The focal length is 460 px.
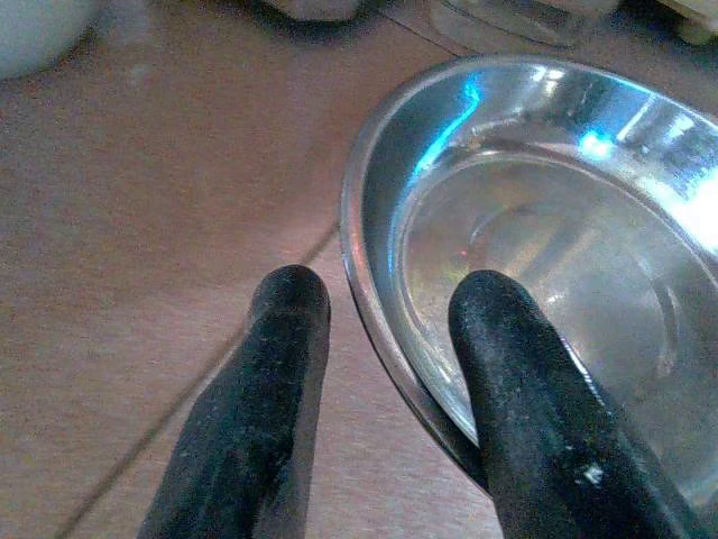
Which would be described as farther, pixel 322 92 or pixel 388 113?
pixel 322 92

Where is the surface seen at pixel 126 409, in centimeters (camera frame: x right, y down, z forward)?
(-5.8, 3.4, 10.9)

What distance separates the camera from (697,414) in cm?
13.4

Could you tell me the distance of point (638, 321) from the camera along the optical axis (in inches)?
6.00

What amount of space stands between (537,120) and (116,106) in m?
0.16

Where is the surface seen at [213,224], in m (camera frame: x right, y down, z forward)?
(-0.046, -0.014, 0.139)

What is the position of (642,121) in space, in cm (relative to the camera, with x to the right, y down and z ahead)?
(11.0, -5.9, 17.6)

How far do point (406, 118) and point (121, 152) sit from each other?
0.09 metres

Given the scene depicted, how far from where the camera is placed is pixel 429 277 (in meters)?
0.14

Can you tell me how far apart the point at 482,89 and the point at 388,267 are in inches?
3.15

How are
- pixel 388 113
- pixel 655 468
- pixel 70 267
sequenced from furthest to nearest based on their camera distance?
pixel 388 113 > pixel 70 267 > pixel 655 468

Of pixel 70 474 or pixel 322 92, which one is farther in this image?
pixel 322 92

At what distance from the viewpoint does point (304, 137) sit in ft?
0.52

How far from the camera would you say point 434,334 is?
0.13 meters

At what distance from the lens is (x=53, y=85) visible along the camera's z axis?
15.2 cm

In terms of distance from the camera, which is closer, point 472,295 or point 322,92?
point 472,295

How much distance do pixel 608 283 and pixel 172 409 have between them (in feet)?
0.48

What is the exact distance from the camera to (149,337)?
118mm

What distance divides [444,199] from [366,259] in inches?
2.11

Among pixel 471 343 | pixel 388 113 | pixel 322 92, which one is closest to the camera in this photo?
pixel 471 343

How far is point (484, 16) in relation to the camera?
0.19 meters

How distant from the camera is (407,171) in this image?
0.15 metres

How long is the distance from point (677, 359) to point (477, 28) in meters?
0.15
